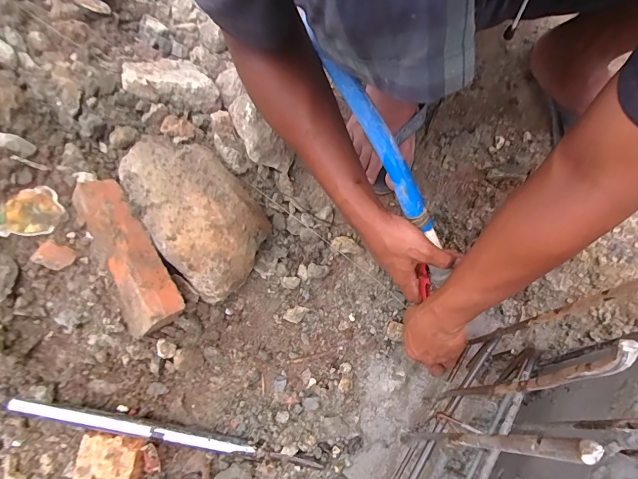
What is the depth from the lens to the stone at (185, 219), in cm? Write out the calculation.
Opposite edges: (132, 145), (250, 272)
Physical size across the view: about 24.9 cm
Size in pixels = sqrt((250 - 132)^2 + (272 - 145)^2) = 173 px
Focal length: about 370 px
Depth = focal length * physical size / size in pixels = 370 * 24.9 / 173 = 53.3 cm
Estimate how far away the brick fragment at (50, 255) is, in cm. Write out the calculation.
Opposite edges: (37, 248), (72, 263)
Physical size across the view: about 4.7 cm
Size in pixels = sqrt((72 - 37)^2 + (263 - 248)^2) = 38 px
Depth = focal length * physical size / size in pixels = 370 * 4.7 / 38 = 45.8 cm
